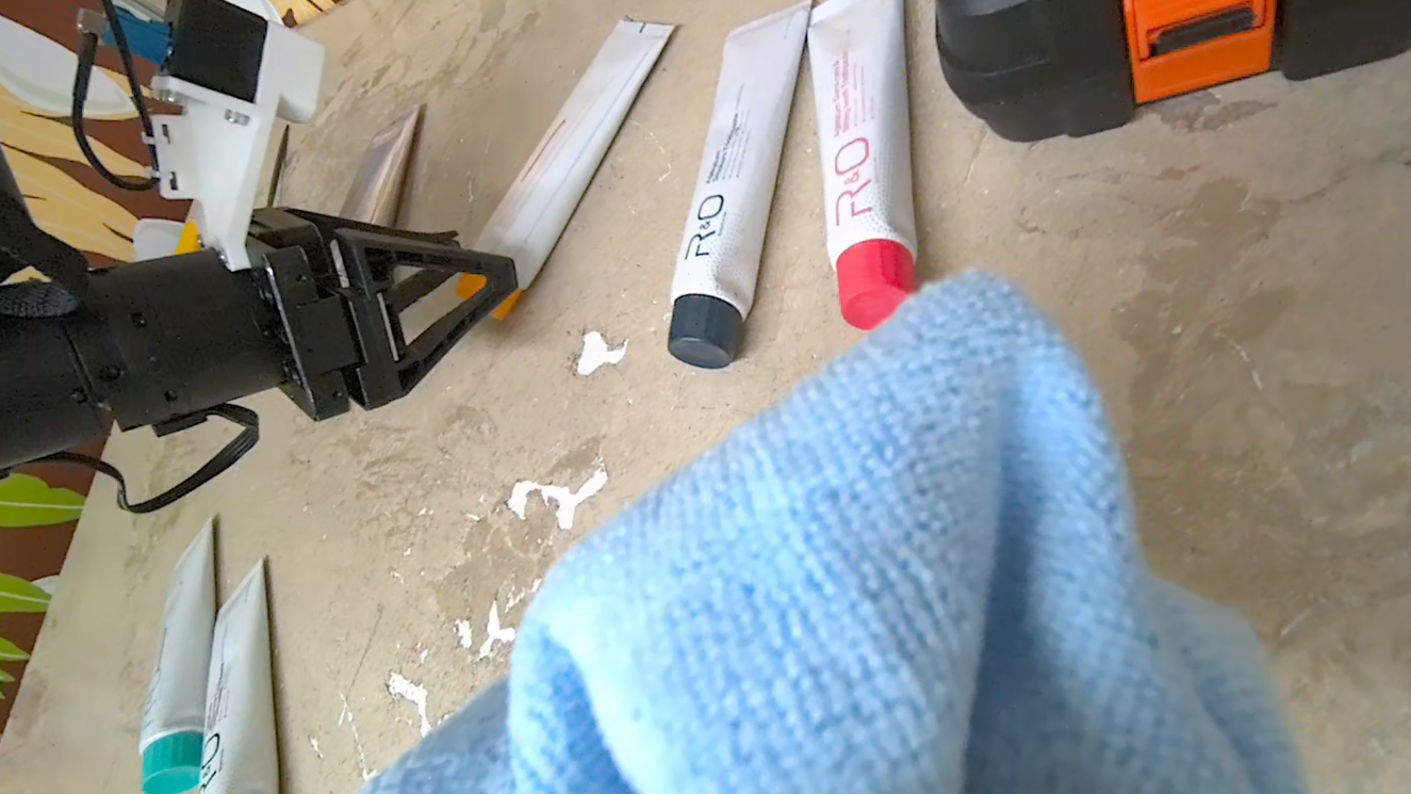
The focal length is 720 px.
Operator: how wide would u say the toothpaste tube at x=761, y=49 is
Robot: 1.3 inches
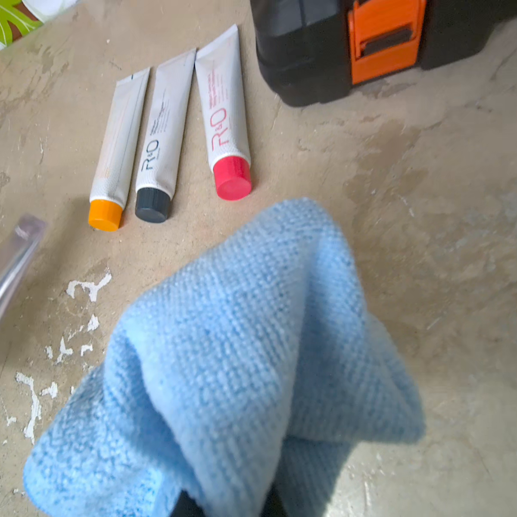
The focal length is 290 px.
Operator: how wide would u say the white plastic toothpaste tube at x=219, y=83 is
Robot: 1.4 inches
